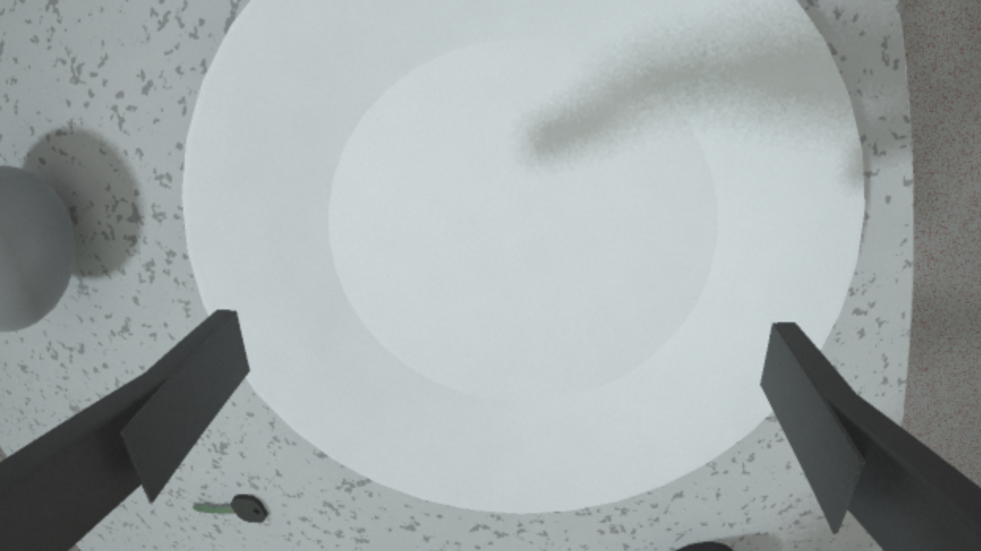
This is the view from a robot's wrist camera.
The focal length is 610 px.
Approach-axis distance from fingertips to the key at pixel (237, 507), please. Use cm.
10.2 cm

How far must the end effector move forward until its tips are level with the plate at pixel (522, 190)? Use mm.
101 mm

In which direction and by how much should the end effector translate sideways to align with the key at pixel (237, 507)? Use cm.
Left: 15.1 cm

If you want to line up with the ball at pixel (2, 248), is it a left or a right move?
Left

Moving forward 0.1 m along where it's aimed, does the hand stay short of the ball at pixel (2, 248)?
No

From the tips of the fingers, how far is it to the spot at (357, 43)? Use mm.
118 mm

